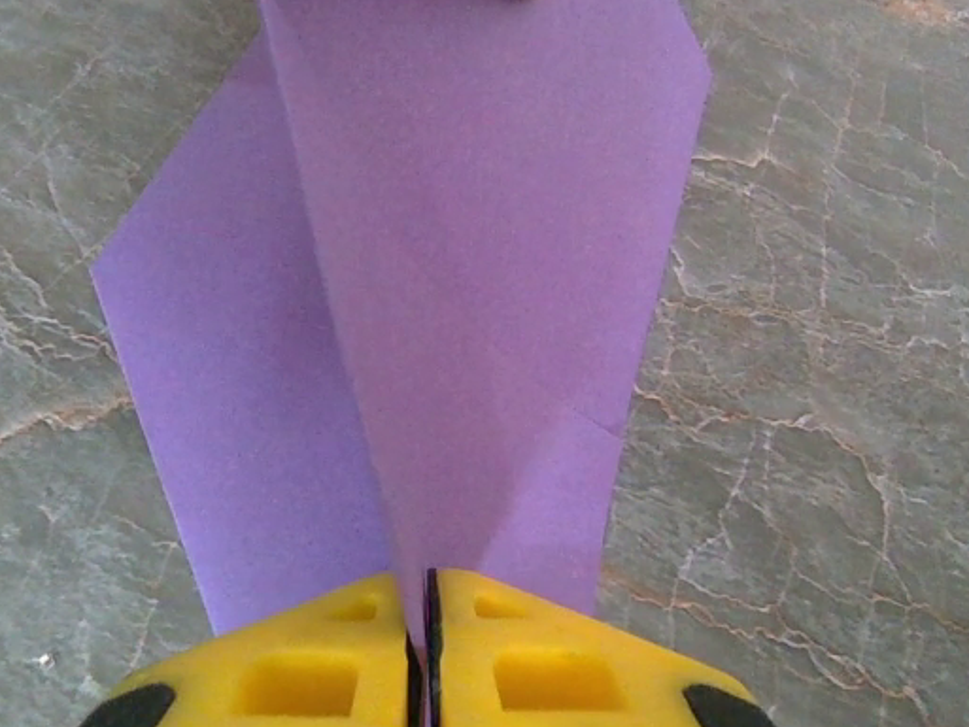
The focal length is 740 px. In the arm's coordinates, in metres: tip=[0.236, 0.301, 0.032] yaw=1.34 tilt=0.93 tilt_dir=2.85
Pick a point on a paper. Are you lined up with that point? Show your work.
Paper: pixel (484, 146)
Where the gripper would land, going straight down: (419, 623)
Offset right in the image ≈ 0.009 m
Offset up in the image ≈ 0.071 m
Image right, in the arm's axes = (cos(yaw), sin(yaw)) = (cos(1.34), sin(1.34)) = (0.229, 0.973)
Image up, in the arm's axes = (-sin(yaw), cos(yaw)) = (-0.973, 0.229)
Move = offset right * image right + offset up * image up = 0.009 * (0.229, 0.973) + 0.071 * (-0.973, 0.229) = (-0.067, 0.025) m
New position = tip + move = (0.236, 0.301) + (-0.067, 0.025) = (0.169, 0.326) m
Distance to move = sqrt((-0.067)^2 + 0.025^2) = 0.072 m
Lined up (within 0.02 m)? 0.072 >= 0.02, so no
